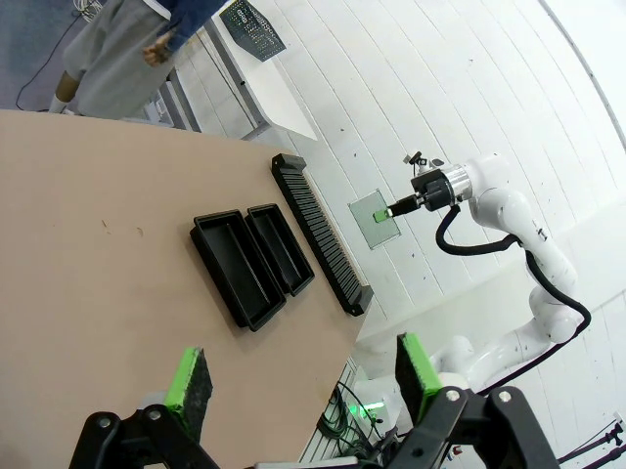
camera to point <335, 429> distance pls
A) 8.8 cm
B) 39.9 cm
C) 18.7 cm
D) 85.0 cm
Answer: D
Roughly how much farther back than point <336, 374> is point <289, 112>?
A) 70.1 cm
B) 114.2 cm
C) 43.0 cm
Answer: A
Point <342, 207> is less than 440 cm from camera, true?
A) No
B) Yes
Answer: B
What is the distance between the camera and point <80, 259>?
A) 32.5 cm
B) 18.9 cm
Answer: A
